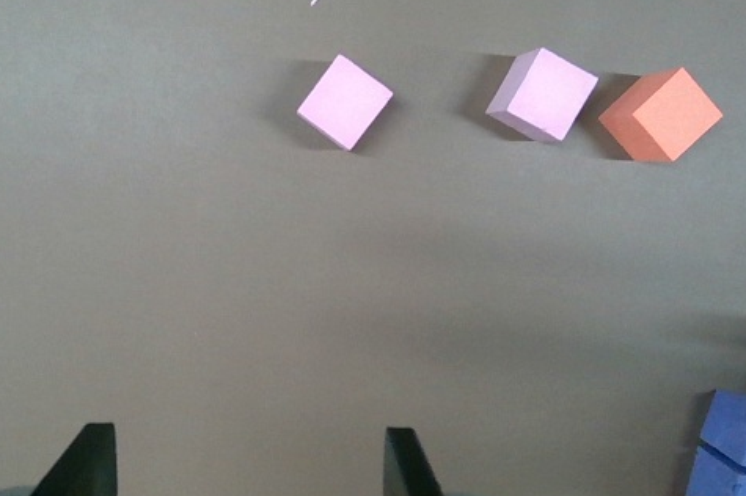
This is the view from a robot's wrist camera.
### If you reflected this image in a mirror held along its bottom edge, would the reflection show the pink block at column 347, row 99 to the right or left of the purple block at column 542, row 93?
left

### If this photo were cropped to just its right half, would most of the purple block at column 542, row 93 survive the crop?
yes

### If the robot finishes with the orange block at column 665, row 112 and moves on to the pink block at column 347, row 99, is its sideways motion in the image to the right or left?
left

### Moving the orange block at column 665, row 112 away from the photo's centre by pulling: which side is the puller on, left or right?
right

